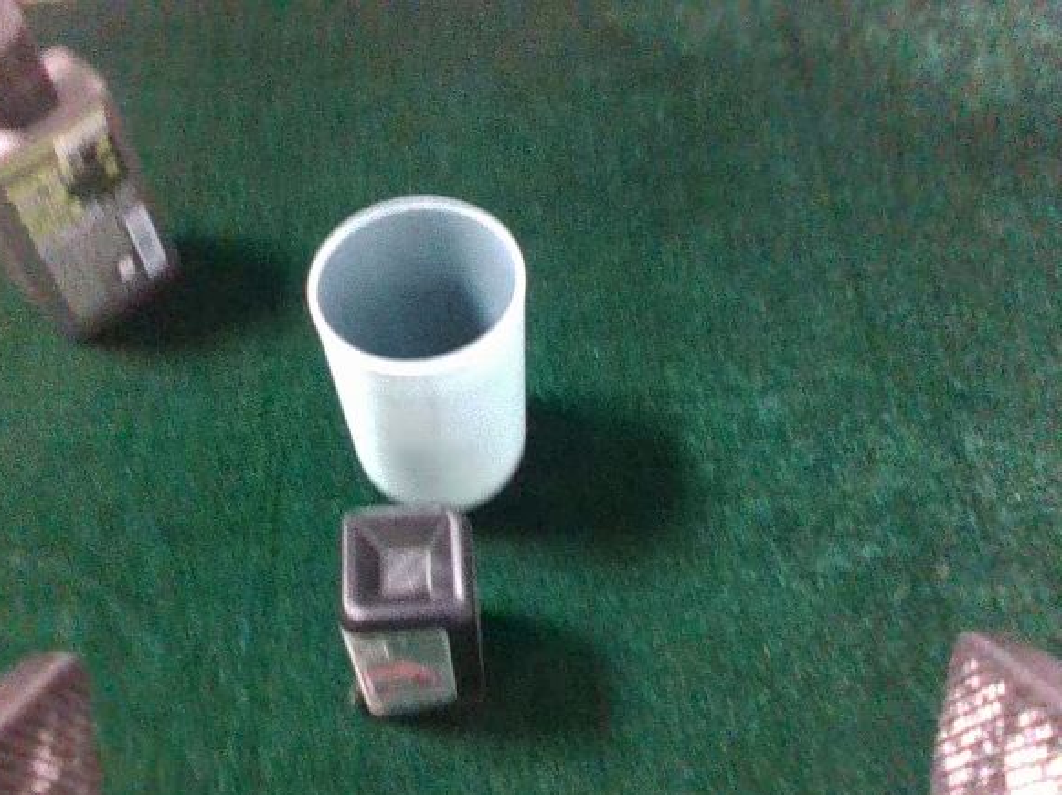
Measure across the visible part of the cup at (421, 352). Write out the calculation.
True size ≈ 6.6 cm
Edge pixels: (324, 352), (523, 352)
Size in the image = 523 − 324 = 199 px
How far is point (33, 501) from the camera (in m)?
0.445
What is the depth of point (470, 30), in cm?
59.6
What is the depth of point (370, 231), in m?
0.385
